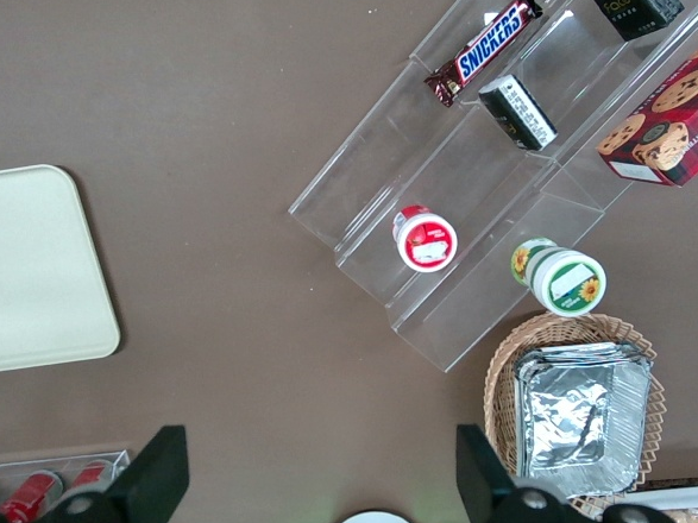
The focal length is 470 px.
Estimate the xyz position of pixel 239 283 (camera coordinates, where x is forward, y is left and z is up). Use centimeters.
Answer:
(60.9, 14.1, -2.8)

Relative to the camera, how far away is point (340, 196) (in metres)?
0.581

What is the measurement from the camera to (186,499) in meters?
0.717

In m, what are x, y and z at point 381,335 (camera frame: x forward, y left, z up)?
(0.634, -0.043, -0.100)

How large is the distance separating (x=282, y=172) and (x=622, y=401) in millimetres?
509

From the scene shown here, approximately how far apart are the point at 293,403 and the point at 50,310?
33.4 cm

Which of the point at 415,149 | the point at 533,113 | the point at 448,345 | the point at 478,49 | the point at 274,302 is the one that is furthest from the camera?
the point at 274,302

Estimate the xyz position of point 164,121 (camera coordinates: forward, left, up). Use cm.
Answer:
(55.4, 21.4, 16.2)

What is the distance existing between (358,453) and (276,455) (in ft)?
0.388

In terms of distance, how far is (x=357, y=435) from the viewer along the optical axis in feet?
2.213

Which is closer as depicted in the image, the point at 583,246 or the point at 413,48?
the point at 413,48

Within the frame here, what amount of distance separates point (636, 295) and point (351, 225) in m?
0.393

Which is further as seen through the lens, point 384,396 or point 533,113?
point 384,396

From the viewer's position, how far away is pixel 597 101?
0.540 metres

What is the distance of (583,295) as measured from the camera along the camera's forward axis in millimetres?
379

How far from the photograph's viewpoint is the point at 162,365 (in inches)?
25.12

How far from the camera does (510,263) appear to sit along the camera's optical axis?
0.482m

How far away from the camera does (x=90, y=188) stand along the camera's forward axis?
572 mm

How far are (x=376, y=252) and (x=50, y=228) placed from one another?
39.6 cm

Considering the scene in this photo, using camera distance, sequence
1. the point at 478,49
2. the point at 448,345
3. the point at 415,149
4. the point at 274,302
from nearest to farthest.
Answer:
the point at 478,49, the point at 448,345, the point at 415,149, the point at 274,302

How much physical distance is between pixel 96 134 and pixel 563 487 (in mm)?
739

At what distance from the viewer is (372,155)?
56.8 centimetres
